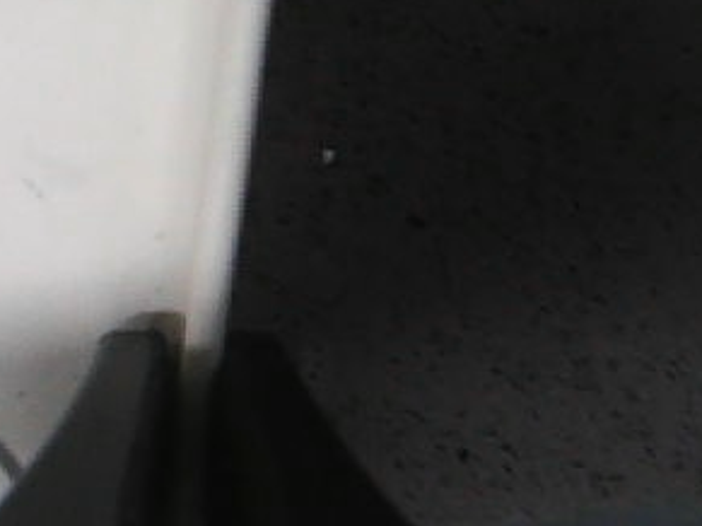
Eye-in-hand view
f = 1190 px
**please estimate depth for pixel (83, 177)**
about 12.1 cm

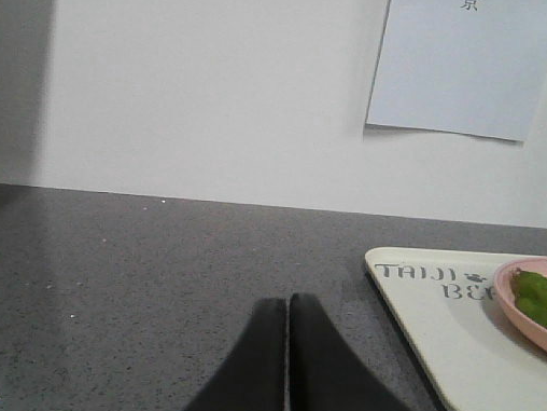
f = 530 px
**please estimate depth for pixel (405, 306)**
about 44.5 cm

